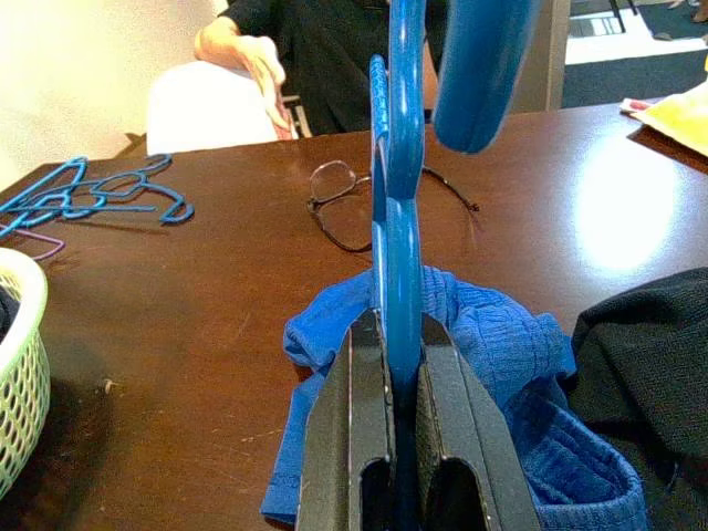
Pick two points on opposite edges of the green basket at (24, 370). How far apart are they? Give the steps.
Real size ≈ 14.9 cm
Edges: (24, 256), (24, 464)
Apparent size = 464 - 256 = 208 px
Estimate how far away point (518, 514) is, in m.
0.059
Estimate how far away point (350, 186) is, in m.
0.515
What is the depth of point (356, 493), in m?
0.061
